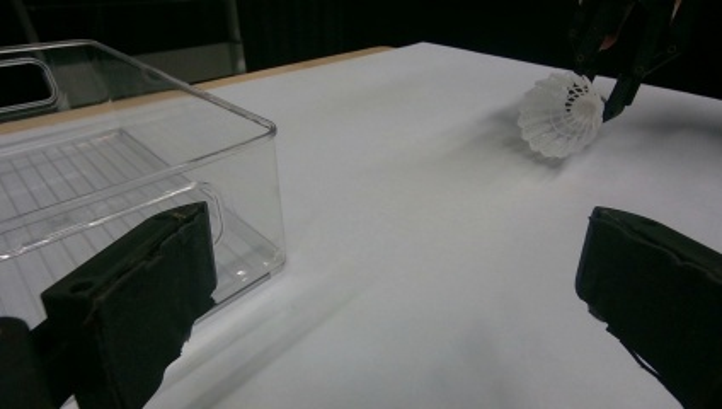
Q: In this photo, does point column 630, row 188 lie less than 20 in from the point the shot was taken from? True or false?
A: True.
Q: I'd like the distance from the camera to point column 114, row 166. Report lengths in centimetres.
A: 28.8 cm.
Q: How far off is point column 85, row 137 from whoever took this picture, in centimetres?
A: 32.3 cm.
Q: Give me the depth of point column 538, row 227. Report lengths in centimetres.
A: 23.9 cm.
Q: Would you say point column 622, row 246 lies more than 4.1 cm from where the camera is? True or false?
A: True.
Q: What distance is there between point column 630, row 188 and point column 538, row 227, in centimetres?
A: 10.7 cm.
